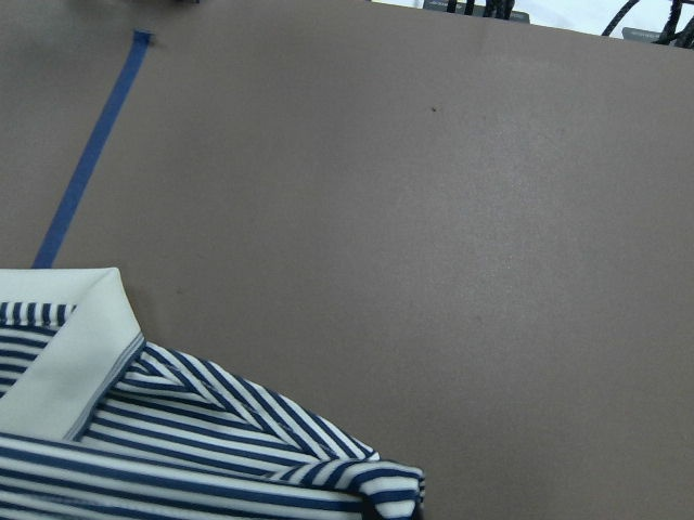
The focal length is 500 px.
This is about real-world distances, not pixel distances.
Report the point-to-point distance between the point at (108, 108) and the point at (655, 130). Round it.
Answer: ~32 centimetres
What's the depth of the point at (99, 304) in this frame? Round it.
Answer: ~24 centimetres
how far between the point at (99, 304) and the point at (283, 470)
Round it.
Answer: ~12 centimetres
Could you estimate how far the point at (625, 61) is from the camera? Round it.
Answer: ~31 centimetres
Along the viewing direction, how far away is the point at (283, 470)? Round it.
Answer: ~22 centimetres
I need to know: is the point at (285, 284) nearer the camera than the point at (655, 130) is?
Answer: Yes
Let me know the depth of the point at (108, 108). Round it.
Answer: ~29 centimetres
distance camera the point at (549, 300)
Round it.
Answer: ~25 centimetres
